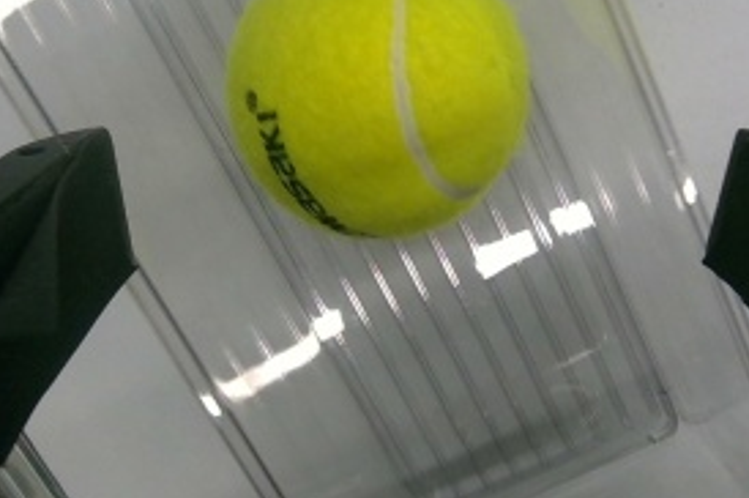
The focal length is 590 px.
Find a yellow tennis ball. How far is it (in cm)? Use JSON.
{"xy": [378, 91], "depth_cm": 10.4}
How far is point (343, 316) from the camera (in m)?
0.18
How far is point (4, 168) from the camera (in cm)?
7.2
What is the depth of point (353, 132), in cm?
10.7
